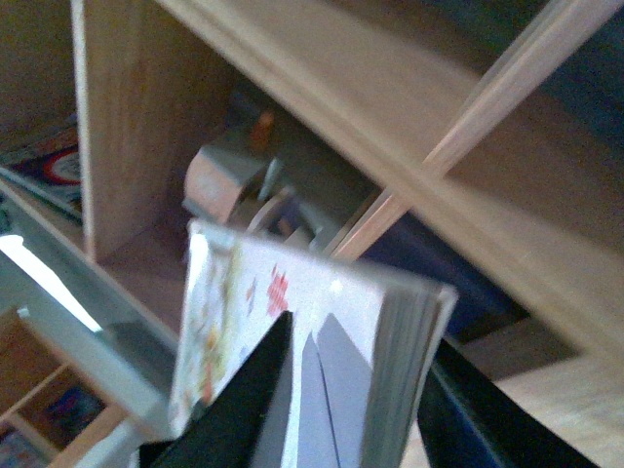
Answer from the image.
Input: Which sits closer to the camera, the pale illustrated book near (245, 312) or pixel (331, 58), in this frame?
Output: The pale illustrated book near (245, 312) is nearer.
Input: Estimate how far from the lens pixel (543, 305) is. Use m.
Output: It's roughly 0.27 meters from the lens.
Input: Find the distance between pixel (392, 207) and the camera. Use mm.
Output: About 289 millimeters from the camera.
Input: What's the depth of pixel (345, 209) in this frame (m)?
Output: Maybe 0.49 meters.
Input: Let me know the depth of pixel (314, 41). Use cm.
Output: Roughly 29 centimeters from the viewpoint.
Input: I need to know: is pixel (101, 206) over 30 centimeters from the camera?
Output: yes
